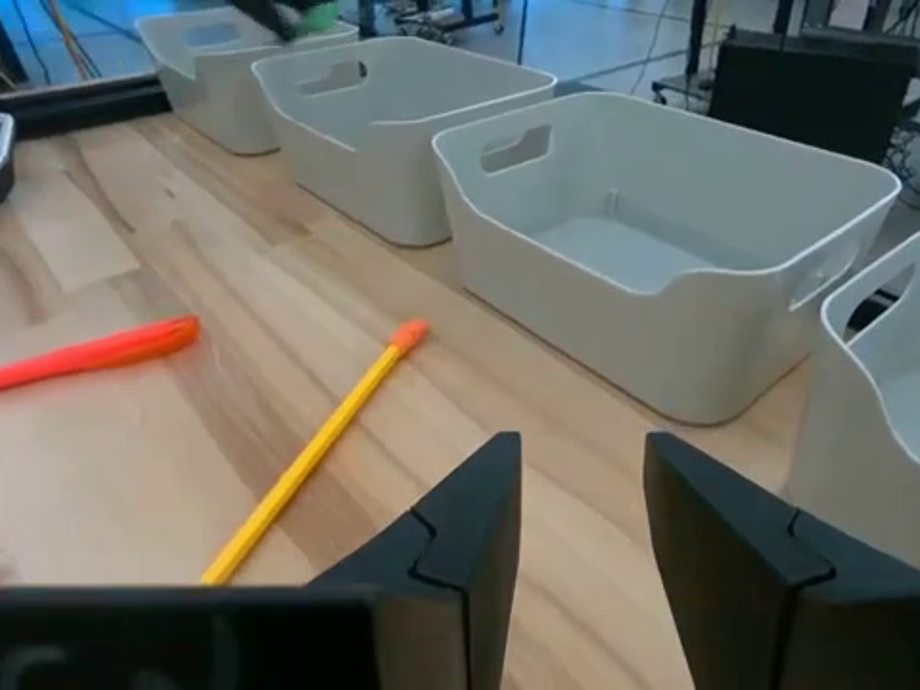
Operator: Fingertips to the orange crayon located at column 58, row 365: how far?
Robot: roughly 30.0 cm
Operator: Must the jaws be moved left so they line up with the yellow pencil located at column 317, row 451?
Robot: yes
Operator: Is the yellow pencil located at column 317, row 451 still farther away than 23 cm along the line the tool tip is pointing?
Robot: no
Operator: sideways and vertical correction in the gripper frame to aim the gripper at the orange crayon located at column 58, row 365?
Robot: left 23.8 cm, down 5.4 cm
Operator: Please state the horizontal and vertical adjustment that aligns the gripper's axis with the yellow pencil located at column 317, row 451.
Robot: left 9.8 cm, down 7.0 cm
